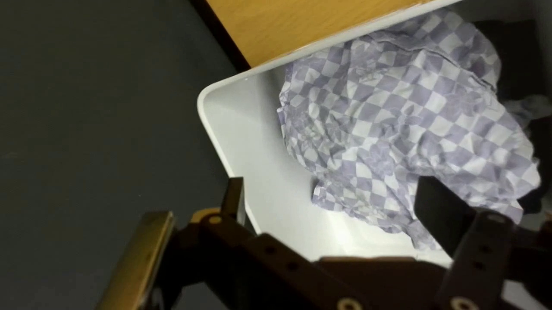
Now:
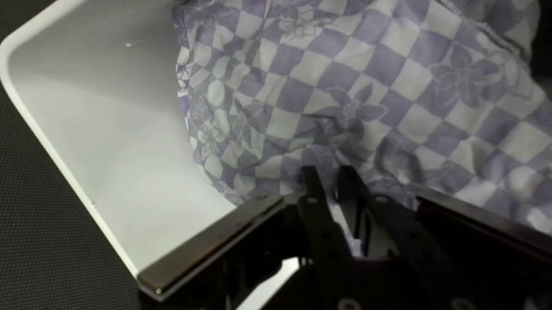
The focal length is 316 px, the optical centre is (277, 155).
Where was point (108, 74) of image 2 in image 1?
[239, 102]
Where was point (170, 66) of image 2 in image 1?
[267, 93]
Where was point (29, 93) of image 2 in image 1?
[209, 116]
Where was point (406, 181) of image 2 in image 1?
[430, 162]
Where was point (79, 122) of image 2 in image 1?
[228, 132]
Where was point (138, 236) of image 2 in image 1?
[256, 203]
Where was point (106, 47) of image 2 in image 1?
[241, 86]
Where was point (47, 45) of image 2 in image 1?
[222, 89]
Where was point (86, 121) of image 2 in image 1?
[231, 131]
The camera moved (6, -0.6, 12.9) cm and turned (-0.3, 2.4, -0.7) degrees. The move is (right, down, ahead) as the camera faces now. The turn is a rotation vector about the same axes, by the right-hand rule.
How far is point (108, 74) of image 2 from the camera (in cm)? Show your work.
In image 1: (239, 102)
Lens distortion: small
Corrected for the turn = (239, 102) rotated by (0.3, -2.4, 0.7) degrees = (226, 99)
Parallax in x = 226 - 108 = 118 px
Pixels from centre = 226 - 277 = -51 px
Depth = (focal length * move right - pixels from centre * move ahead) / parallax = (316 * 6 - (-51) * 12.9) / 118 = (1896 - (-657.9)) / 118 = 2553.9 / 118 = 21.6 cm
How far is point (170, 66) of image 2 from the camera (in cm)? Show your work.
In image 1: (267, 93)
Lens distortion: small
Corrected for the turn = (267, 93) rotated by (0.3, -2.4, 0.7) degrees = (254, 91)
Parallax in x = 254 - 170 = 84 px
Pixels from centre = 254 - 277 = -23 px
Depth = (focal length * move right - pixels from centre * move ahead) / parallax = (316 * 6 - (-23) * 12.9) / 84 = (1896 - (-296.7)) / 84 = 2192.7 / 84 = 26.1 cm
